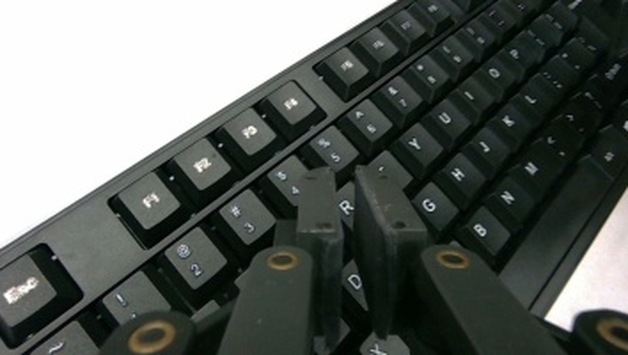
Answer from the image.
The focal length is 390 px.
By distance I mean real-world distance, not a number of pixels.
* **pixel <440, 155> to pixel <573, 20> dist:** 11.9 cm.
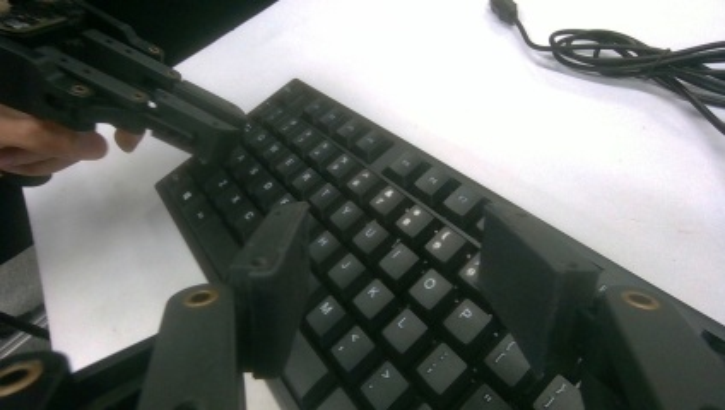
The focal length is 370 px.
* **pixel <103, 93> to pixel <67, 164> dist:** 7.4 cm.
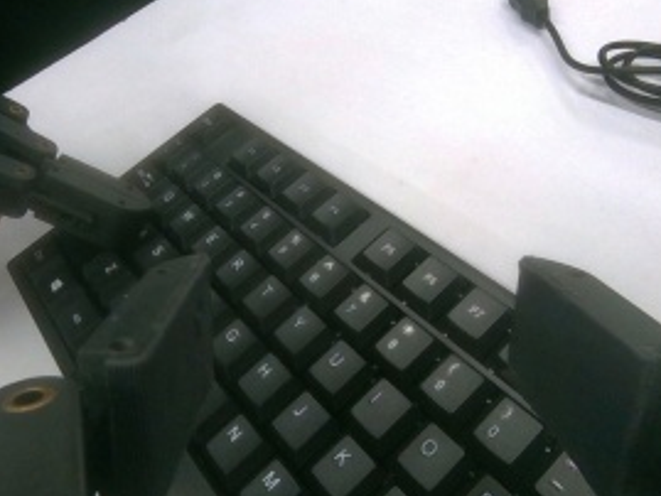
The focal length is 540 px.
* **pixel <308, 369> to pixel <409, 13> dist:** 23.6 cm.
